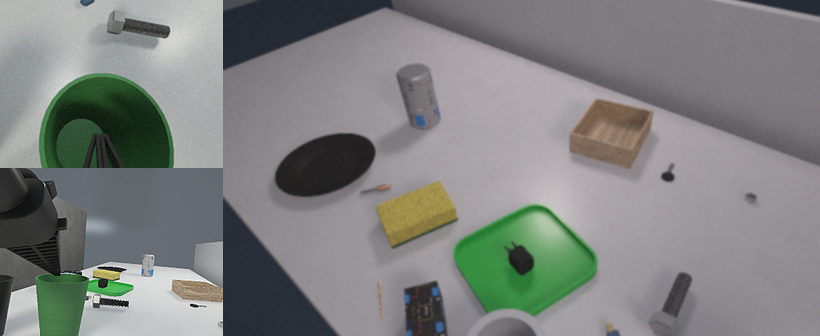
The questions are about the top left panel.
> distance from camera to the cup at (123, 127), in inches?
About 7.3 inches.
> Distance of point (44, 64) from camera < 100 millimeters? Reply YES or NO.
NO
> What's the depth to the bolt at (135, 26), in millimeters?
About 271 millimeters from the camera.
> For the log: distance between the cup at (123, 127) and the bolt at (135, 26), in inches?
The distance is about 5.9 inches.
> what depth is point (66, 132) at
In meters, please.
Roughly 0.210 meters.
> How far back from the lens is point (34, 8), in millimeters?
Its depth is about 252 millimeters.
